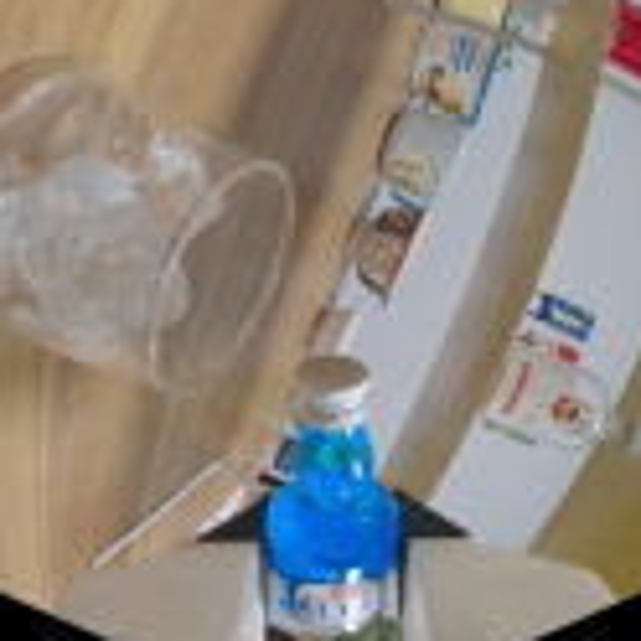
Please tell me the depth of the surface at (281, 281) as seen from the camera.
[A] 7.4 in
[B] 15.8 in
B
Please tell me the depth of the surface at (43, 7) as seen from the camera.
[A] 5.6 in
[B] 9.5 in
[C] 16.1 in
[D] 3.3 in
D
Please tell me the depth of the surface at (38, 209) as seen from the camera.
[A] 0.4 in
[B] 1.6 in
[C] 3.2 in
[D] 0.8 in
C
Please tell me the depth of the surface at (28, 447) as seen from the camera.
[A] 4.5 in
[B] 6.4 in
B
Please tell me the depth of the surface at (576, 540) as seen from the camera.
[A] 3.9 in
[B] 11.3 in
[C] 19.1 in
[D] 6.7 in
B
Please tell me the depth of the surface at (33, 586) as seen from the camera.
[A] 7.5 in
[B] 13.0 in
A
